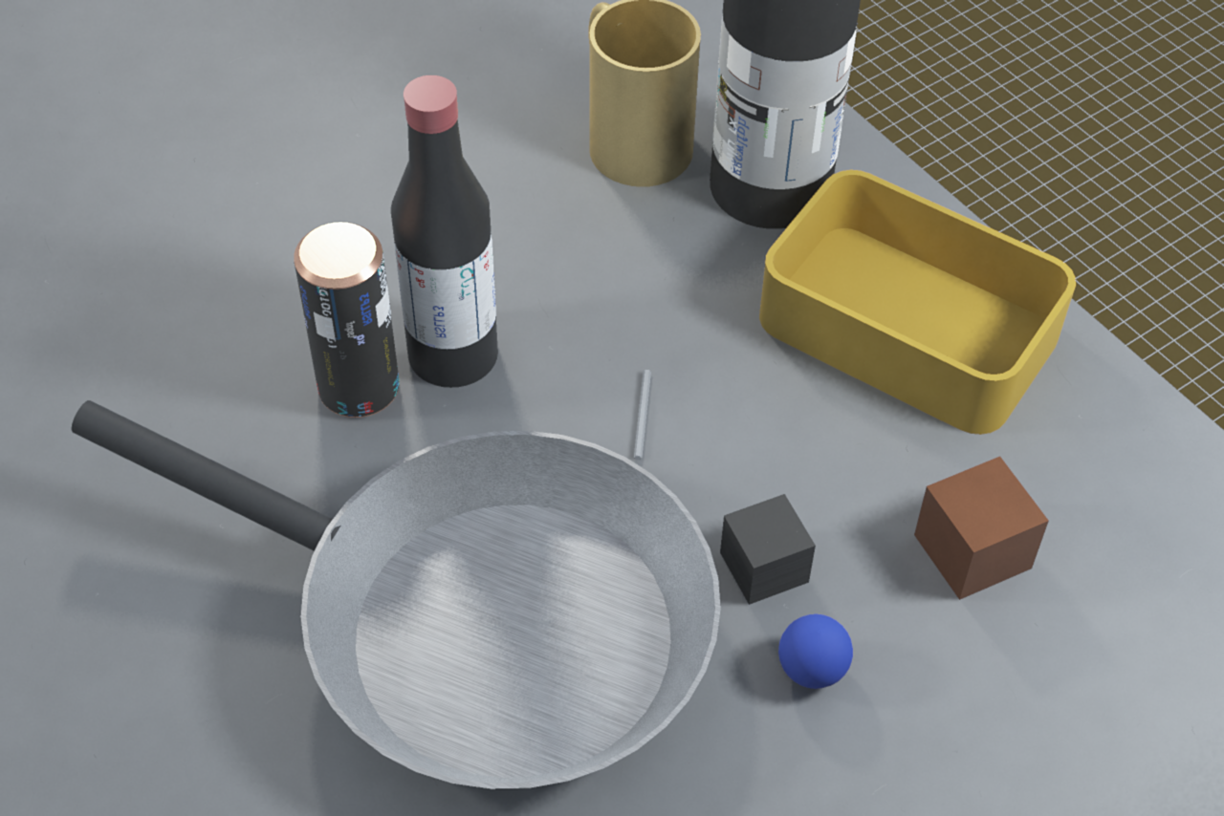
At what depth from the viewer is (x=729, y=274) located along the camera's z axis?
4.176 ft

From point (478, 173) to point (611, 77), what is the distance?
135mm

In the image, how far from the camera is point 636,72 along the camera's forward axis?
1.24 m

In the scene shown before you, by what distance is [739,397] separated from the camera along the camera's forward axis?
1.21 metres

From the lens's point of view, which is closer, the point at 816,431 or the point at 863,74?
the point at 816,431

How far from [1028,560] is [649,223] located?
36.7 cm

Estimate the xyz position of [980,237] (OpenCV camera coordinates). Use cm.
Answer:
(24.6, -11.4, 123.0)

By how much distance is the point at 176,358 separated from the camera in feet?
4.01

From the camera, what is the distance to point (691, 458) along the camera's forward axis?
1.18 meters

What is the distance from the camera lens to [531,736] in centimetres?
105.0

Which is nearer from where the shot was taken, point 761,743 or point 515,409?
point 761,743

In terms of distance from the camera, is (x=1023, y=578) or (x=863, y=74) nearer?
(x=1023, y=578)

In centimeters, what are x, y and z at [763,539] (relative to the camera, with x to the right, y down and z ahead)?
(9.0, 7.8, 109.0)

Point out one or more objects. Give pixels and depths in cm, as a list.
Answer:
- block (980,527): 108.3 cm

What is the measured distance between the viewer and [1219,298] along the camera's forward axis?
228.2 cm

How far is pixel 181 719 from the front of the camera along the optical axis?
3.472 ft

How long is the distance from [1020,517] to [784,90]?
0.32 meters

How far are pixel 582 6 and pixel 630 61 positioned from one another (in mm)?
141
